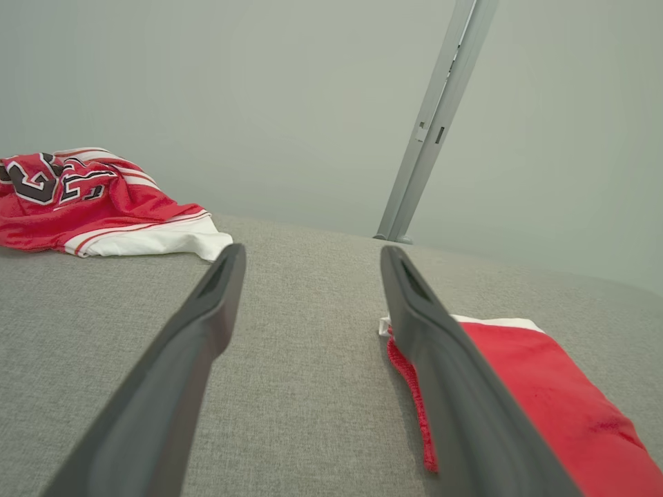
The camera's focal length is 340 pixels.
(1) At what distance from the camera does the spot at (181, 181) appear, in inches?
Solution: 27.1 inches
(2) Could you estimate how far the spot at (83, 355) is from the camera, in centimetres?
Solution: 20.8 centimetres
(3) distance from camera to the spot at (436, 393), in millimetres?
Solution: 73 millimetres
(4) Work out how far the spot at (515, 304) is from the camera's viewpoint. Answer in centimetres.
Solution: 40.8 centimetres
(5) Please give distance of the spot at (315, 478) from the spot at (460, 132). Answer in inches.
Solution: 27.5 inches
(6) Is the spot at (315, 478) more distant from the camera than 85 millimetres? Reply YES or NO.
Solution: YES
